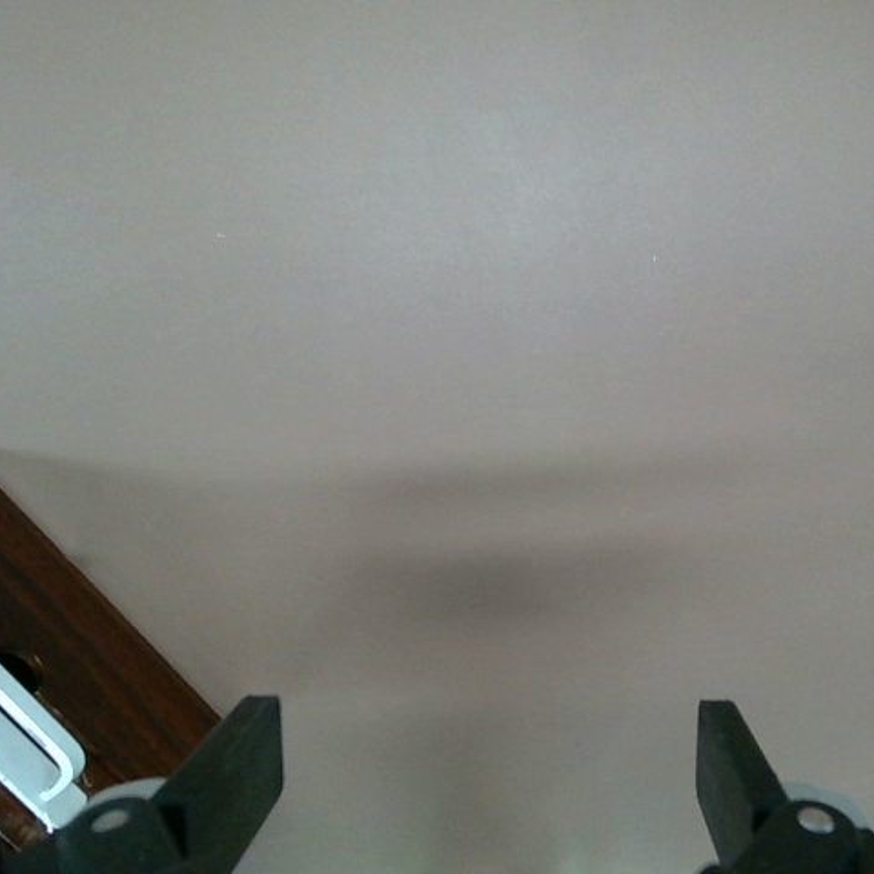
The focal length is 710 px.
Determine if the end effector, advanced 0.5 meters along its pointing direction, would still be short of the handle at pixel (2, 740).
No.

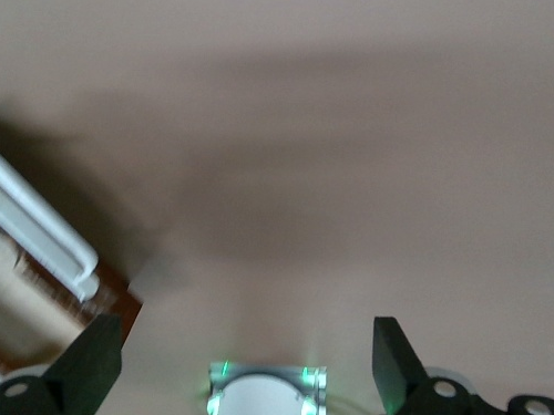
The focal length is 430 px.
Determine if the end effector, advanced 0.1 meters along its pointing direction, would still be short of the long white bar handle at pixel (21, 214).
Yes.

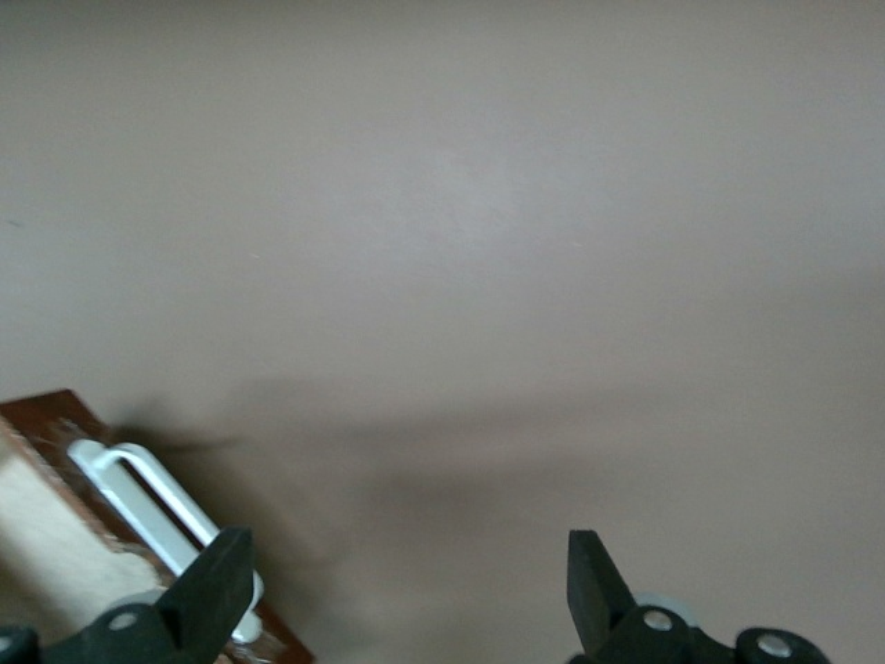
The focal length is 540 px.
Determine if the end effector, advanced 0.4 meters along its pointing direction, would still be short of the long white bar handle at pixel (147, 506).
No.

